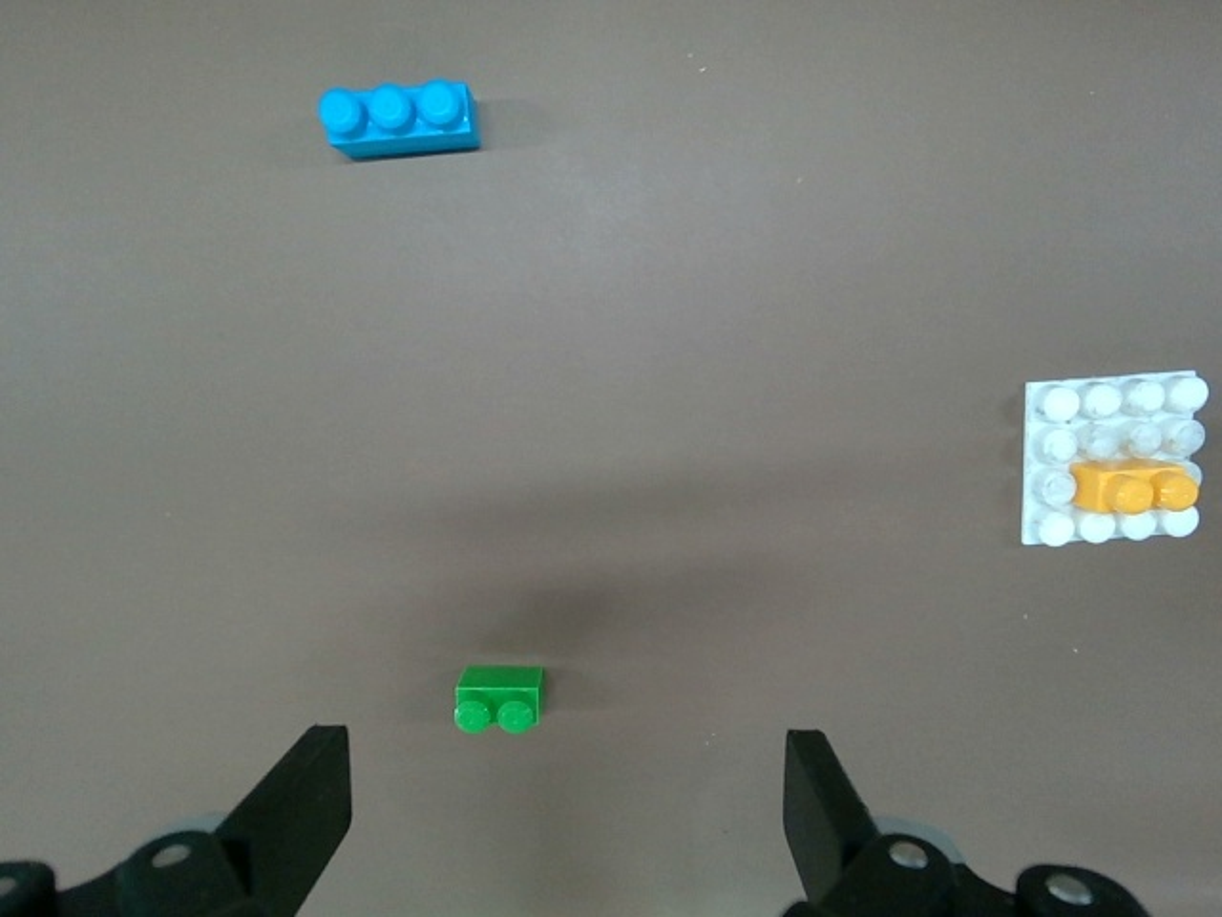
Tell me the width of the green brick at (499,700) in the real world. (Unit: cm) roughly 6.6cm
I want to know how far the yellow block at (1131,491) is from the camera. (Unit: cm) roughly 51.7cm
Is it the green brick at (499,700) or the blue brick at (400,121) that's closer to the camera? the blue brick
